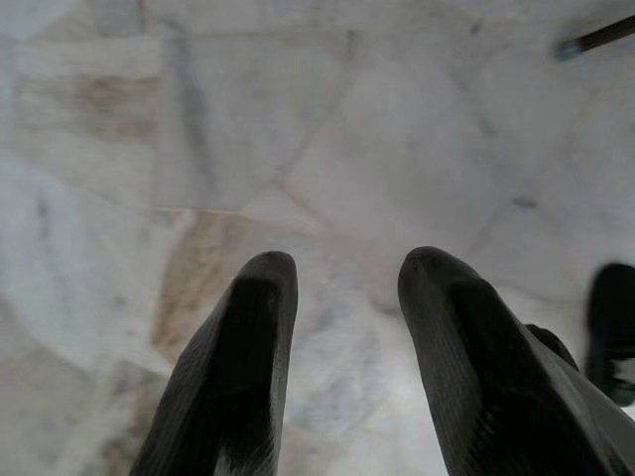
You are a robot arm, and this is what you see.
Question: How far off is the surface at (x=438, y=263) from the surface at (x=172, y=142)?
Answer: about 78.3 cm

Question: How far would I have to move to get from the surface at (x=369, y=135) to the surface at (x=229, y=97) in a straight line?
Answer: about 28.7 cm

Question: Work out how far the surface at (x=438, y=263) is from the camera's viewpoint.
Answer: about 8.7 cm

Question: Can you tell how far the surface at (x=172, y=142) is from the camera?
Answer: about 77.9 cm

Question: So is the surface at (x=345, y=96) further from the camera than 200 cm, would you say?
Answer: nope

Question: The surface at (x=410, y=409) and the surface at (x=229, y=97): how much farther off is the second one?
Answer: about 11.7 cm

